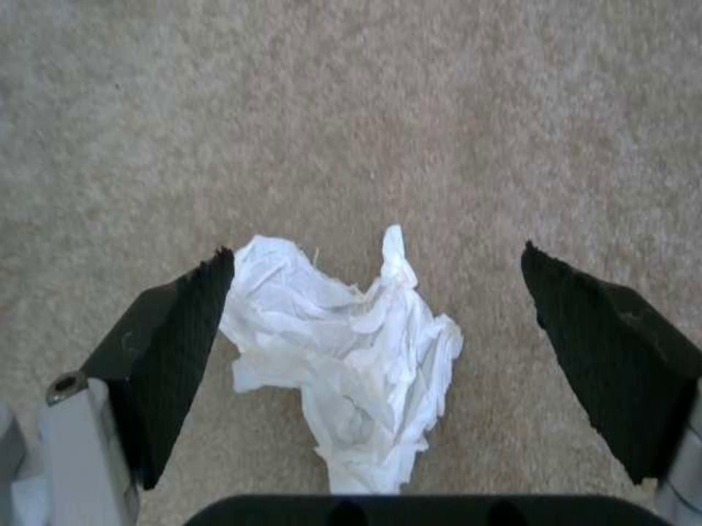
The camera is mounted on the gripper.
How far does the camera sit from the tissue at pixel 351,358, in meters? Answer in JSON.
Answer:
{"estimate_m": 0.156}
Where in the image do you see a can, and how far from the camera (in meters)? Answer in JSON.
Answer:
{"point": null, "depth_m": null}
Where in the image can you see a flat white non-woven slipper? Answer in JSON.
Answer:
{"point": null}
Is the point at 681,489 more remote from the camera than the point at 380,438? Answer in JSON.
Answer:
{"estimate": false}
